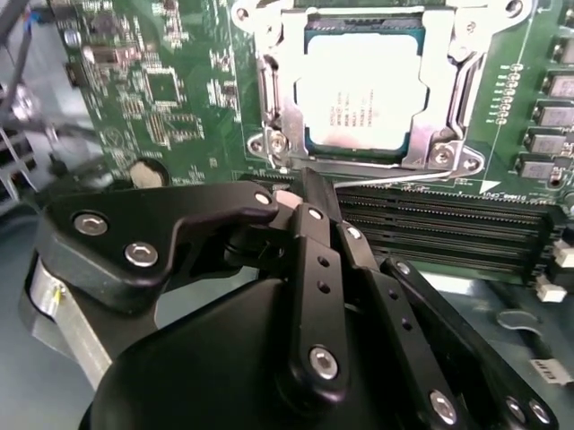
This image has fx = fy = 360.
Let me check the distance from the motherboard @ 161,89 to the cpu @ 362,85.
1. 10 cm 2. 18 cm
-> 1.
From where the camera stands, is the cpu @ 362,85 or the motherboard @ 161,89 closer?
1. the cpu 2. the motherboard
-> 1.
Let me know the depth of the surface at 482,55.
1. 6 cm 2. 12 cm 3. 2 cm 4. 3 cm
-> 2.
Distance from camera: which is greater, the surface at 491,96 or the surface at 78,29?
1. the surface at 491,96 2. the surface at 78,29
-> 2.
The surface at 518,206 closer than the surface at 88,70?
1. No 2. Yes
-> 2.
